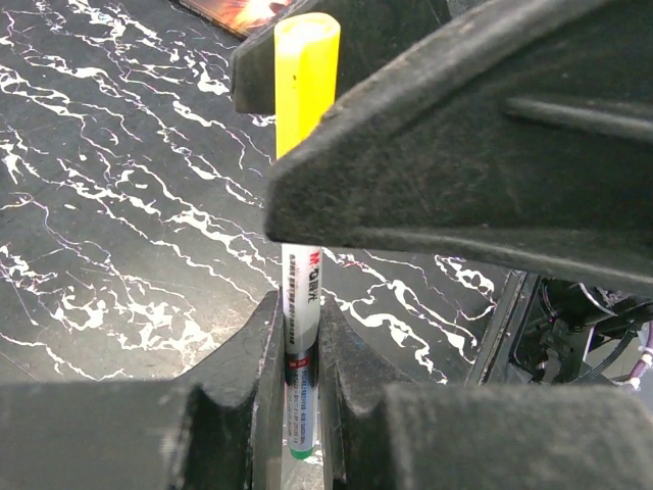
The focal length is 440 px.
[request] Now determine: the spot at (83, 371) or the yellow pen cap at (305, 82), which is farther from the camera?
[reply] the spot at (83, 371)
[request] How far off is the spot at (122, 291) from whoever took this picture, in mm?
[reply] 387 millimeters
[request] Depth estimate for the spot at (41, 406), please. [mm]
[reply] 32 millimeters
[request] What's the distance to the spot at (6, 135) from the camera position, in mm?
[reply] 429 millimeters
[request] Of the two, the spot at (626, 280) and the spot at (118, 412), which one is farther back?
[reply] the spot at (626, 280)
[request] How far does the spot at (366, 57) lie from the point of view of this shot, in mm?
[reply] 107 millimeters
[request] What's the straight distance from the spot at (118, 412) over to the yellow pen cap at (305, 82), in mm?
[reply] 64 millimeters
